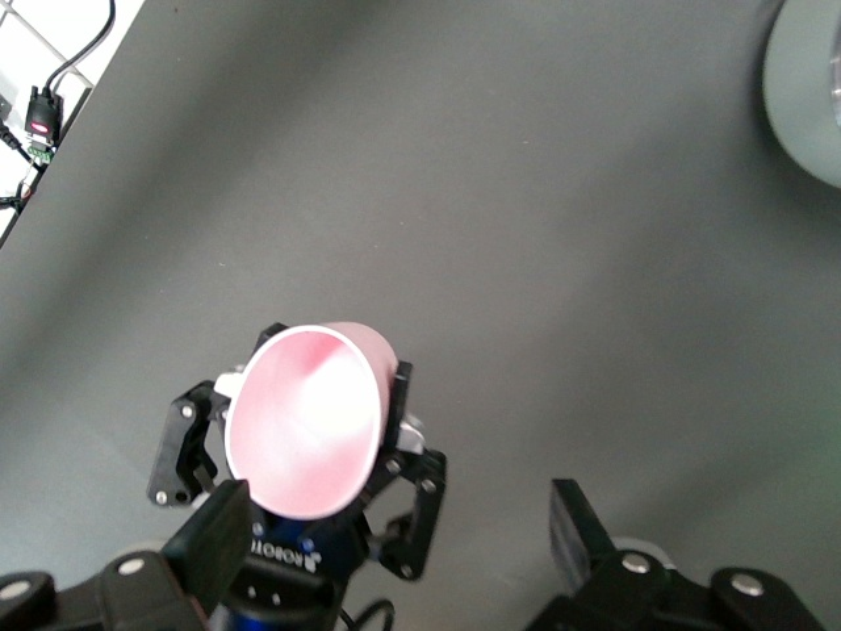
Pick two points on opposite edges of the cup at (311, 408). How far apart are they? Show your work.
Actual size ≈ 8.4 cm
Opposite edges: (300, 326), (326, 516)
Size in the image = √((326 - 300)² + (516 - 326)²) = 192 px
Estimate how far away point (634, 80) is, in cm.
50.3
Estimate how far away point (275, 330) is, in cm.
24.2
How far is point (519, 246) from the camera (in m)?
0.578
